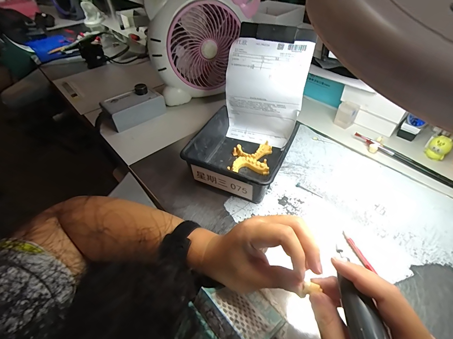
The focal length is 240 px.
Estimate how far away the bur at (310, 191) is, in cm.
42.4
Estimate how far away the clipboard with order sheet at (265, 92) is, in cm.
47.3
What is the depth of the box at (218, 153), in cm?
45.1
